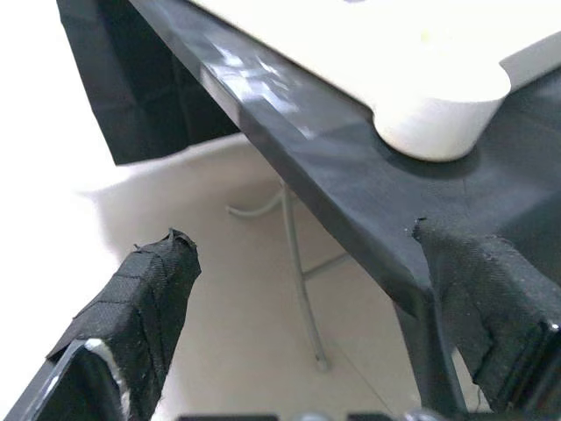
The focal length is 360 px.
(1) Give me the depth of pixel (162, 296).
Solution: approx. 7.8 centimetres
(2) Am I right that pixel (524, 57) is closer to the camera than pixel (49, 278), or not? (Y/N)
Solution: Y
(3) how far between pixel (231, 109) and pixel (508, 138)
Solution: approx. 18.2 centimetres
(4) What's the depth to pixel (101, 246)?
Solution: approx. 94.7 centimetres
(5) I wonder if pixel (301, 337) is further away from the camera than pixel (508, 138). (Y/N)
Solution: Y
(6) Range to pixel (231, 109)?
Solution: approx. 25.8 centimetres
